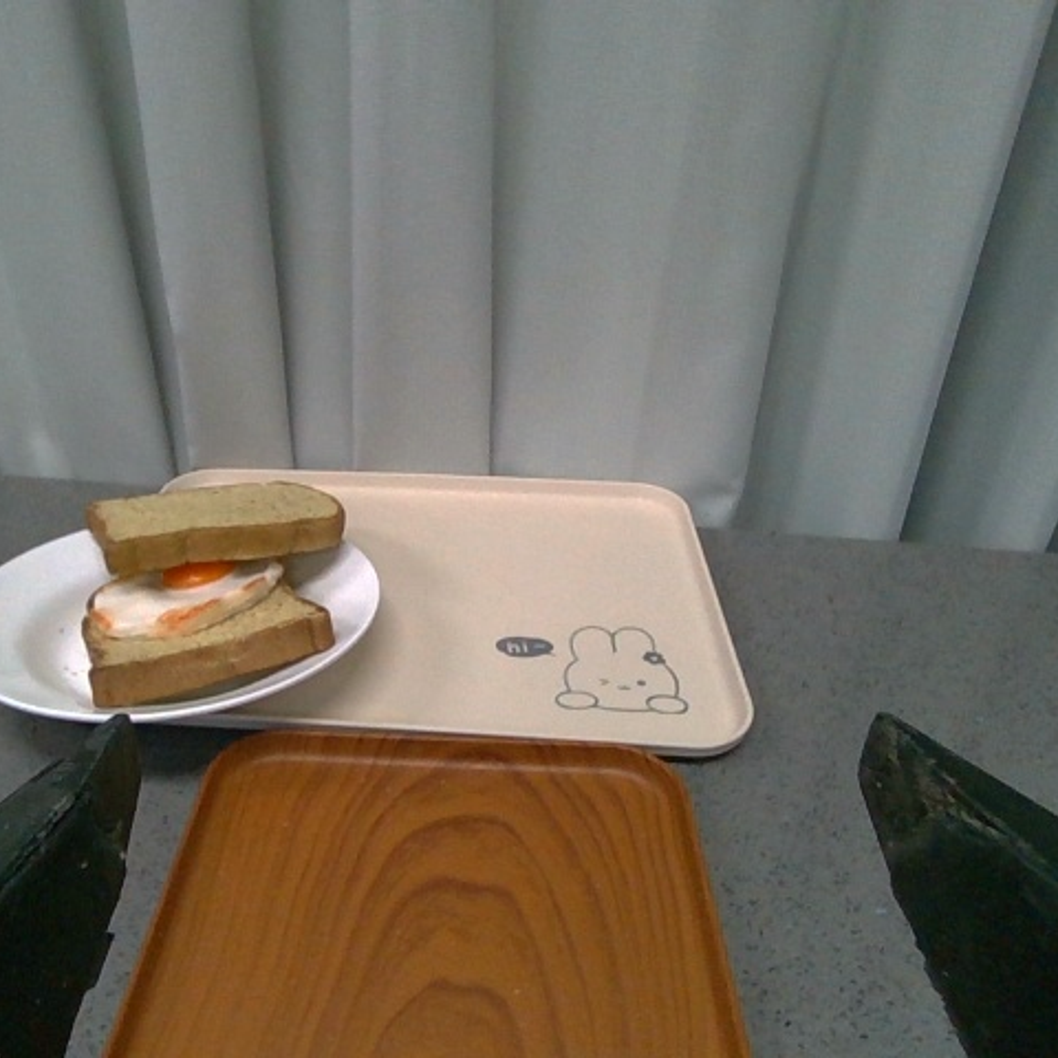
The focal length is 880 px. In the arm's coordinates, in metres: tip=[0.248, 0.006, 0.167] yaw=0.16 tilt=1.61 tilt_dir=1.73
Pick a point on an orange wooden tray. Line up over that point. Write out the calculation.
Orange wooden tray: pixel (422, 902)
Spot straight below the gripper: below the image
Error right in the image ≈ -0.012 m
Error up in the image ≈ 0.171 m
Image right, in the arm's axes = (cos(yaw), sin(yaw)) = (cos(0.16), sin(0.16)) = (0.987, 0.159)
Image up, in the arm's axes = (-sin(yaw), cos(yaw)) = (-0.159, 0.987)
Move = error right × image right + error up × image up = -0.012 × (0.987, 0.159) + 0.171 × (-0.159, 0.987) = (-0.039, 0.167) m
Goal = tip + move = (0.248, 0.006) + (-0.039, 0.167) = (0.209, 0.173) m
Length of the move = √((-0.039)² + 0.167²) = 0.171 m
Already lined up (within 0.02 m)? 0.171 ≥ 0.02, so no
